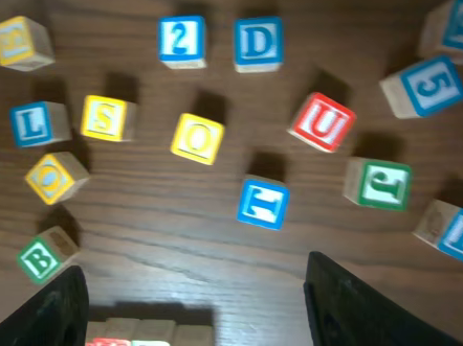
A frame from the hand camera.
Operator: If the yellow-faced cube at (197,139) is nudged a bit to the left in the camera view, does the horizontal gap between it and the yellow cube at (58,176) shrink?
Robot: yes
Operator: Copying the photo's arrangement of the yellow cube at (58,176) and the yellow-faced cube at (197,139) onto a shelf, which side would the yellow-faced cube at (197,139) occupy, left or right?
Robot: right
